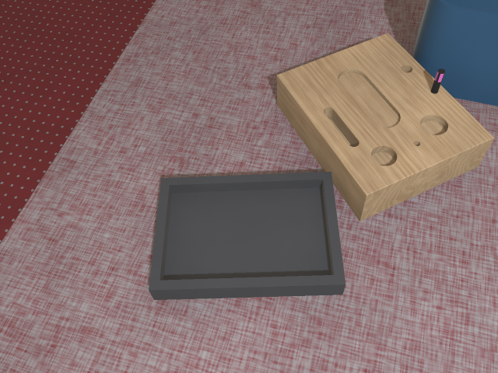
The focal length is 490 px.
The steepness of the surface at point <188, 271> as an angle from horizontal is 0°.
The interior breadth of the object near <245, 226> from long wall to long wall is 7.8cm.
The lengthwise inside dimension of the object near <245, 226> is 11.8cm.
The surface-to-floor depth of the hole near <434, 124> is 0.7cm.
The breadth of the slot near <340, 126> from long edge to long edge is 0.8cm.
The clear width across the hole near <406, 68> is 0.9cm.
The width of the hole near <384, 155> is 1.9cm.
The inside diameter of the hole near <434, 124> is 2.0cm.
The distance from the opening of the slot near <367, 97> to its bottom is 0.4cm.
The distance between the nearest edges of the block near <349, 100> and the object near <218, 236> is 0.3cm.
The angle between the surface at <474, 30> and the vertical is 0°.
